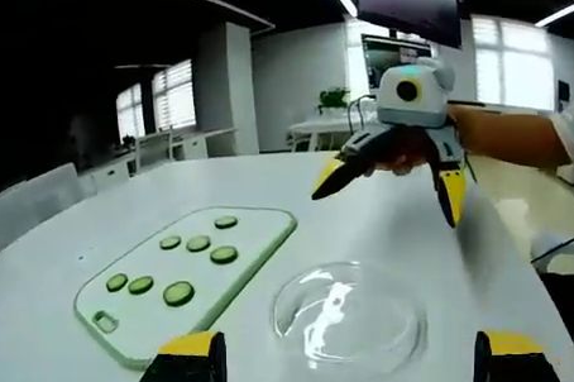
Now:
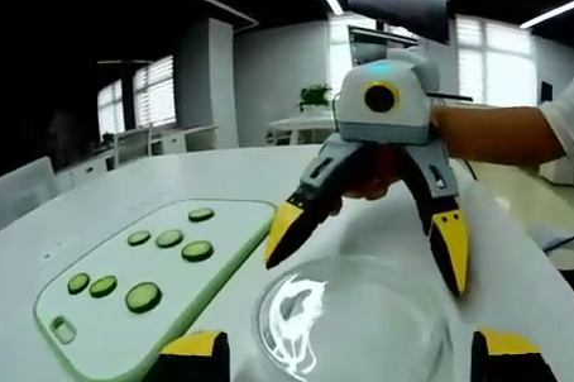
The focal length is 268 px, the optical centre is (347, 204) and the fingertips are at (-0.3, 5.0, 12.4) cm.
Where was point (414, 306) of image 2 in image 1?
[404, 309]
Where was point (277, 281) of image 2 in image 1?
[292, 280]
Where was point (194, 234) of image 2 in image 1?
[220, 240]
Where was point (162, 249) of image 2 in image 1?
[192, 253]
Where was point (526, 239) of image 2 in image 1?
[516, 246]
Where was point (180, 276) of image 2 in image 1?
[209, 276]
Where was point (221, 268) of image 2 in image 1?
[246, 269]
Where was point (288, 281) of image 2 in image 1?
[301, 280]
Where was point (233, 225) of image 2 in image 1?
[255, 232]
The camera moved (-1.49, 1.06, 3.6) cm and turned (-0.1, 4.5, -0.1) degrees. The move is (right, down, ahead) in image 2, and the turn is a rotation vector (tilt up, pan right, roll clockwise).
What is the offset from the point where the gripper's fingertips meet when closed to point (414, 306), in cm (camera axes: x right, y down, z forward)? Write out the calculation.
Match in image 1: (404, 309)
Lens distortion: small
With the camera's turn undone = (404, 309) rotated by (0.1, -4.5, 0.1) degrees = (382, 307)
Shift in x = 382 - 414 = -32 px
Pixels from centre = 382 - 347 = 35 px
Depth = (focal length * move right - pixels from centre * move ahead) / shift = (268 * (-1.49) - 35 * 3.6) / (-32) = (-399.32 - 126) / (-32) = -525.32 / (-32) = 16.4 cm
Right of the camera: about 4.4 cm
Down from the camera: about 6.7 cm
From the fingertips = (right, down, depth) - fingertips = (4.4, 6.7, 16.4) - (-0.3, 5.0, 12.4) = (4.7, 1.7, 4.0) cm
If I closed now, would that point be between the fingertips? no
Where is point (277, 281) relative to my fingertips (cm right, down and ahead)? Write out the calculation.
Match in image 1: (292, 280)
Lens distortion: small
With the camera's turn undone = (292, 280) rotated by (0.1, -4.5, 0.1) degrees = (270, 281)
Shift in x = 270 - 277 = -7 px, too small to triangulate
Estimated depth: about 18.8 cm
Right of the camera: about -5.2 cm
Down from the camera: about 5.7 cm
From the fingertips = (right, down, depth) - fingertips = (-5.2, 5.7, 18.8) - (-0.3, 5.0, 12.4) = (-4.9, 0.7, 6.4) cm
If I closed now, would that point be between the fingertips? no
